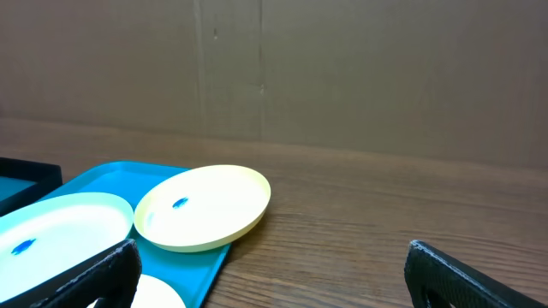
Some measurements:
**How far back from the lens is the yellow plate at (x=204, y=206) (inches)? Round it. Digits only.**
16

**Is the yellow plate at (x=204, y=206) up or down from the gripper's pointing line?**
down

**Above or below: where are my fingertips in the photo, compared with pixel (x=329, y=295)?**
above

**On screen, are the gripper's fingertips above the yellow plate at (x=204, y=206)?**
no

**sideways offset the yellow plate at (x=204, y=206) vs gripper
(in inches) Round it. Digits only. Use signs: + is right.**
-4

